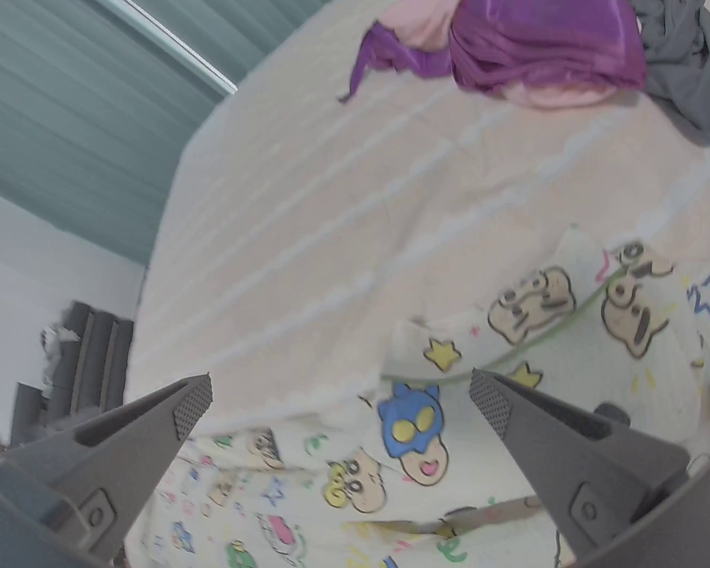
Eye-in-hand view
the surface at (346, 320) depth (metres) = 0.233
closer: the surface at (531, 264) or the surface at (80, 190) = surface at (531, 264)
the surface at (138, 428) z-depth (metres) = 0.053
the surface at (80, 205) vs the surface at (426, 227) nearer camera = surface at (426, 227)
